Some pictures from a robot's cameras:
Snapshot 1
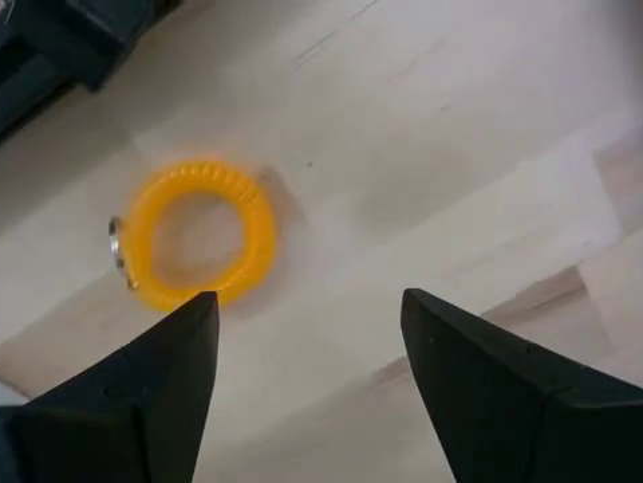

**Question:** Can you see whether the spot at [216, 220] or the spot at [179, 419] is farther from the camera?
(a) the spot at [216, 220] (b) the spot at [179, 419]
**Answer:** a

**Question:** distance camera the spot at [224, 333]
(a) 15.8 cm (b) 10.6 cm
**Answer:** a

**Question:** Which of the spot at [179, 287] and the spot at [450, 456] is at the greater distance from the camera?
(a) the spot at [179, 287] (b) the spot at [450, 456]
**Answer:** a

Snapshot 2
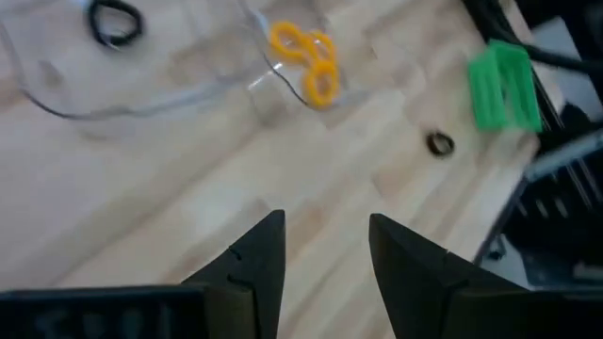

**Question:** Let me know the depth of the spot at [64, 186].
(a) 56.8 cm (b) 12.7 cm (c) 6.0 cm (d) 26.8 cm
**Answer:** d

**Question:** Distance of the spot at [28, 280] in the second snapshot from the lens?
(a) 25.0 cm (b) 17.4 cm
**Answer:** a

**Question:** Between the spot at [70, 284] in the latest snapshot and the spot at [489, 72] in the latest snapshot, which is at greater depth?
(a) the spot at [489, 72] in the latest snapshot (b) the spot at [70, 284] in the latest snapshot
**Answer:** a

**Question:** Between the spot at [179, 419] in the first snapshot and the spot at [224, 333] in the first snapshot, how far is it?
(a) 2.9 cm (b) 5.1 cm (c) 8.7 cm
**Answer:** c

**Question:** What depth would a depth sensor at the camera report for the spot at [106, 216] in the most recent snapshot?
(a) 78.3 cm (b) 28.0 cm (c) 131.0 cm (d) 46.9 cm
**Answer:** b

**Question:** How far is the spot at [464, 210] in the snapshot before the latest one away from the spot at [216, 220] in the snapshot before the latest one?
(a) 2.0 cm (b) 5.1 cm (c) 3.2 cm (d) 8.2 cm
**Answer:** d

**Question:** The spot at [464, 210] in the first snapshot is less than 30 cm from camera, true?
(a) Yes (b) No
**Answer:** a

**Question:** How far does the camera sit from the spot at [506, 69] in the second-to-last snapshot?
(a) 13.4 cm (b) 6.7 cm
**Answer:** a

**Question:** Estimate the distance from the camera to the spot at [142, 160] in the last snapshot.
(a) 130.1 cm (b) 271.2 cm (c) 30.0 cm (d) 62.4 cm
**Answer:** c

